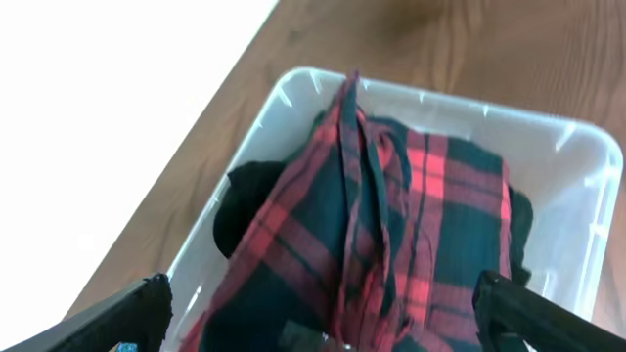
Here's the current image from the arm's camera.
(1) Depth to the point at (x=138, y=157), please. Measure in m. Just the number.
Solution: 0.451
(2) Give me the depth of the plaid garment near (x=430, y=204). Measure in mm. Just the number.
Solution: 210
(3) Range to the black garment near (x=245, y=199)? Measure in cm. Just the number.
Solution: 26.2
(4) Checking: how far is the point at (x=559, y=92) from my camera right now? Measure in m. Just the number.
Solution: 0.375
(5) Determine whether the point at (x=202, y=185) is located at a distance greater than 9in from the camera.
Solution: yes
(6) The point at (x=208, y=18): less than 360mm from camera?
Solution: no
